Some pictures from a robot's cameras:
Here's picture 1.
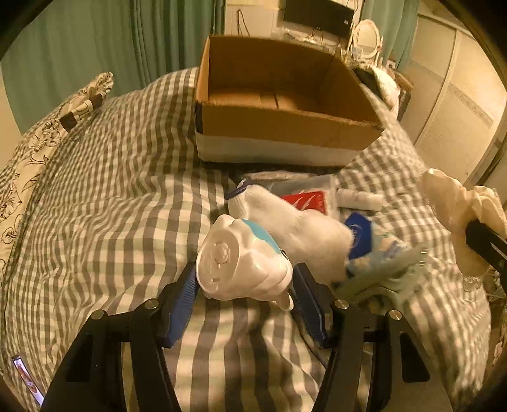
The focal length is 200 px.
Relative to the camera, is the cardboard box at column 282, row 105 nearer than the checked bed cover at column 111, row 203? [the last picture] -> No.
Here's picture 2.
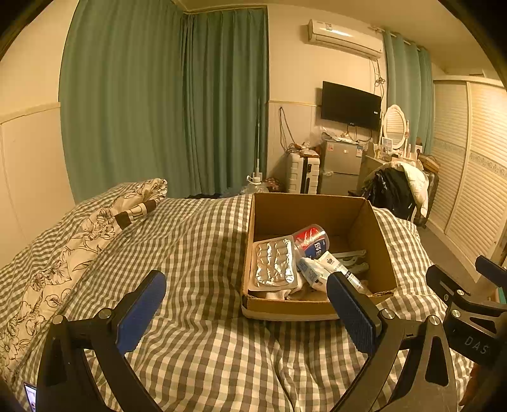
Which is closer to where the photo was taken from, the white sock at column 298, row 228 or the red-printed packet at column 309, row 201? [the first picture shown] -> white sock
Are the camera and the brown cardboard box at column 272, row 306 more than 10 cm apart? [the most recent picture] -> Yes.
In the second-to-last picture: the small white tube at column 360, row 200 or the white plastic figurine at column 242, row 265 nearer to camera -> white plastic figurine
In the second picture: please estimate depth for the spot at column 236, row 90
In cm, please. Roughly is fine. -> 179
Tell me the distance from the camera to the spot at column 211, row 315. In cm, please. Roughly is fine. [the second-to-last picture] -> 11
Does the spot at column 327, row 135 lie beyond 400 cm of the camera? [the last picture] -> No.
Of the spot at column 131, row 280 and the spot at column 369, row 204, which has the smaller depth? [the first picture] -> spot at column 131, row 280
